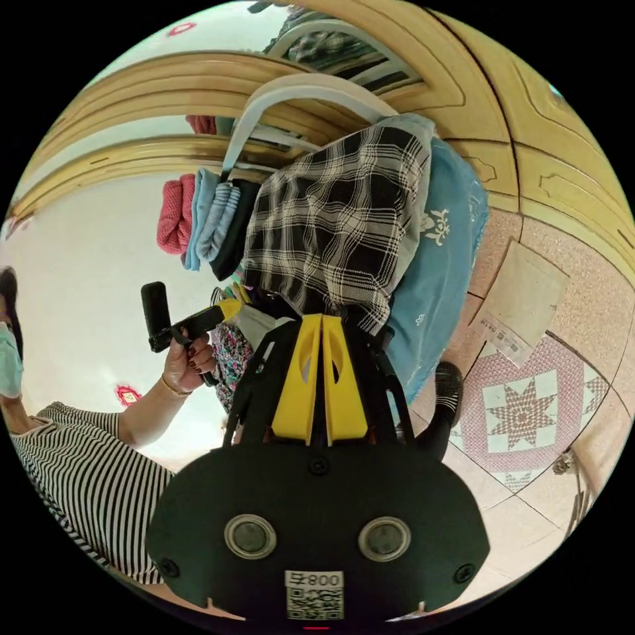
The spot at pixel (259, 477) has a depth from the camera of 1.6 inches.
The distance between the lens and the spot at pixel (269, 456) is 1.8 inches.
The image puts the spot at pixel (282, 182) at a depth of 11.7 inches.
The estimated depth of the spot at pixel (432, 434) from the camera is 18.0 inches.
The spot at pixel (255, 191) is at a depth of 15.9 inches.
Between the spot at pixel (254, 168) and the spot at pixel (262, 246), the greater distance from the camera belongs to the spot at pixel (254, 168).
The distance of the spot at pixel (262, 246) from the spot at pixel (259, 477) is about 15.8 inches.
